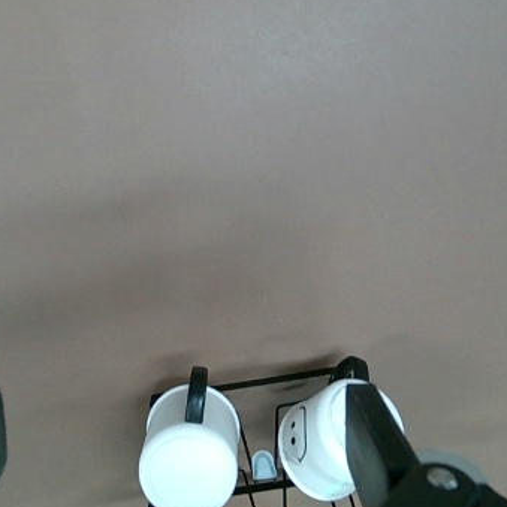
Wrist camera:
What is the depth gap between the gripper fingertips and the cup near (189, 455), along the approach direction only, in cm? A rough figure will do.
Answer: 32
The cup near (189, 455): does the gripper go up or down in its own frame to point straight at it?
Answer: down
